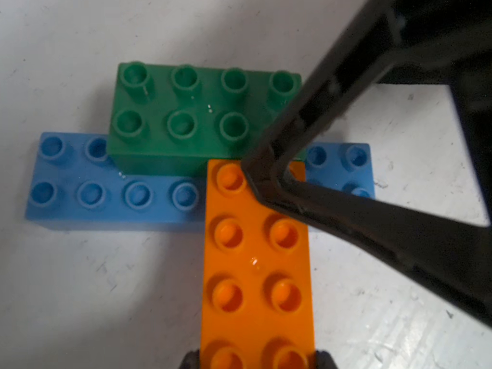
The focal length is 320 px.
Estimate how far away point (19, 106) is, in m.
0.141
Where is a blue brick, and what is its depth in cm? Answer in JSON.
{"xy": [105, 195], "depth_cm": 10.9}
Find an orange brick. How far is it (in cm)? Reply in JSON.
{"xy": [256, 281], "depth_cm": 9.1}
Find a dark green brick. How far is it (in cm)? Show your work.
Pixel: (196, 115)
Edge pixels: (200, 176), (207, 68)
Apparent size = sqrt((207 - 200)^2 + (176 - 68)^2) = 108 px
Real size: about 3.4 cm
Distance = focal length * real size / apparent size = 320 * 3.4 / 108 = 10.1 cm
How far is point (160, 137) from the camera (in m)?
0.101
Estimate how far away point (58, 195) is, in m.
0.111
